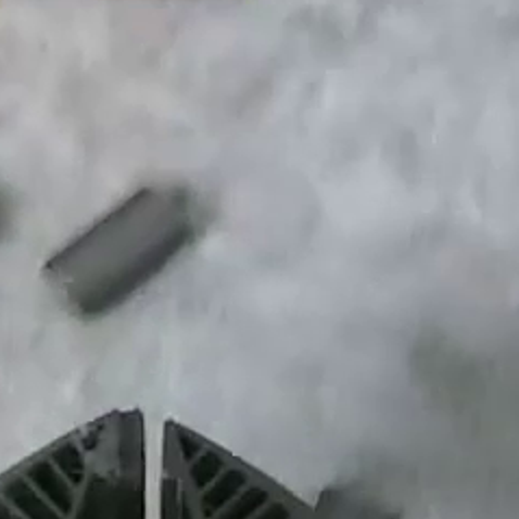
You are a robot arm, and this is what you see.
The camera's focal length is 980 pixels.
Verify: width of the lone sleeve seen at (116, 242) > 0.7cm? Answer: yes
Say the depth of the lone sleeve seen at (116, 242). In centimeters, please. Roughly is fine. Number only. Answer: 23
